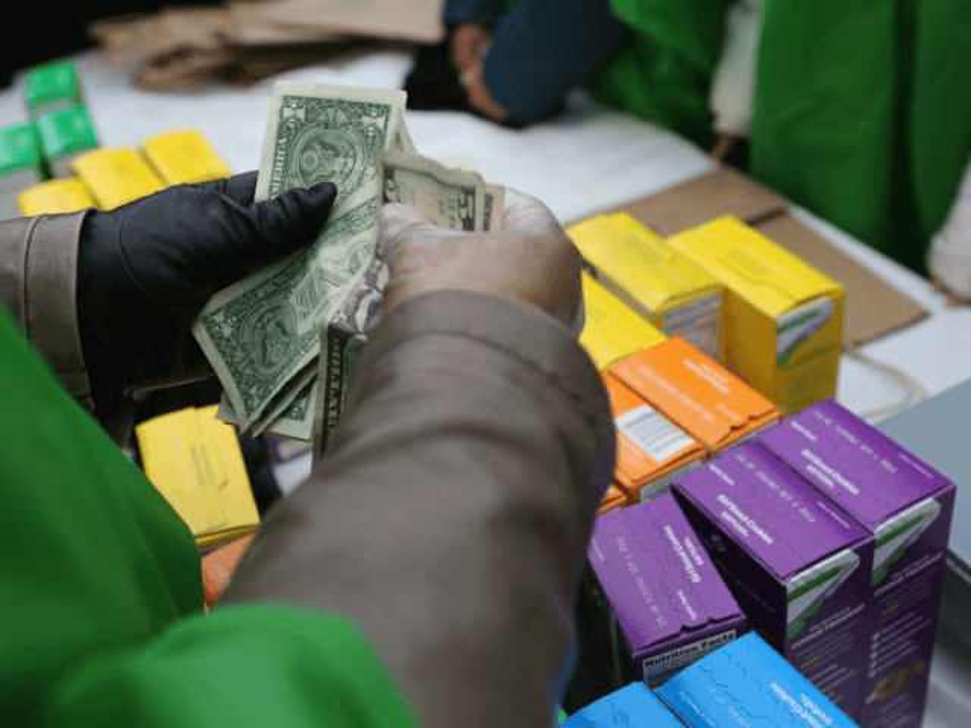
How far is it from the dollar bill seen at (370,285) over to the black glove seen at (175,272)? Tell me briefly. Around 103 millimetres.
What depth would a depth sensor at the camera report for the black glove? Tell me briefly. Depth: 674 millimetres.
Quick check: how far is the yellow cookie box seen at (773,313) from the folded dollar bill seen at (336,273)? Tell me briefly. Somewhere around 262 millimetres.
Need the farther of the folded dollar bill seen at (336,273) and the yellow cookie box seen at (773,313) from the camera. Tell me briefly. The yellow cookie box, by depth.
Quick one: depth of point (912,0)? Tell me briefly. 967 millimetres, roughly.
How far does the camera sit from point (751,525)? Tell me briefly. Somewhere near 671 millimetres.
